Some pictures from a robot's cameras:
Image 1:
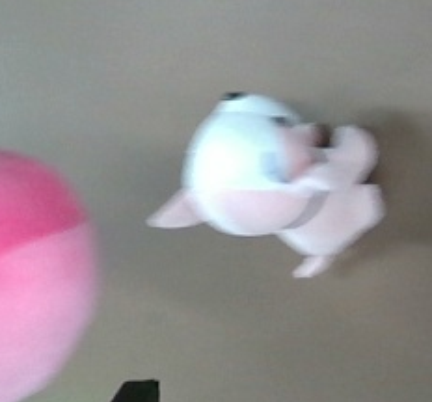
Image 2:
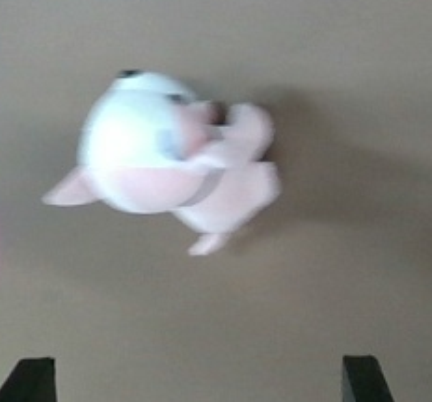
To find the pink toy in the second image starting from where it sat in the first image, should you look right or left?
Left
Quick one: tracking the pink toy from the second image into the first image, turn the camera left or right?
Right
